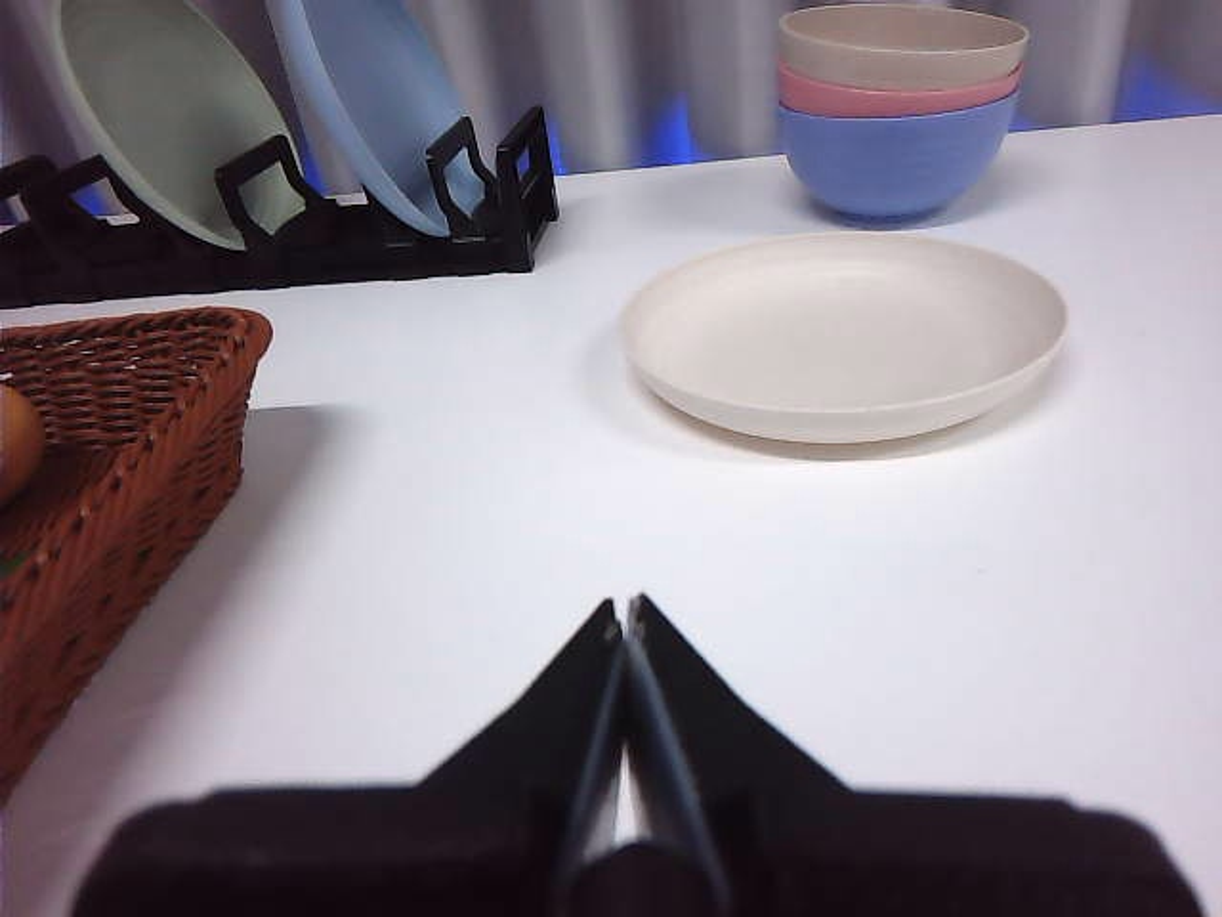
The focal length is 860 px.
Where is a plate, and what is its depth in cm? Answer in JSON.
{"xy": [837, 335], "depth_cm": 44.0}
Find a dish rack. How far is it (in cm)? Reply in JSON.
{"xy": [65, 256], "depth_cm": 60.4}
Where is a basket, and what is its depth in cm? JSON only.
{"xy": [138, 396], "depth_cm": 38.7}
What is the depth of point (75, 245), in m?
0.624
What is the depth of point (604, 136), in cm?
76.0
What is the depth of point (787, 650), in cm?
27.2
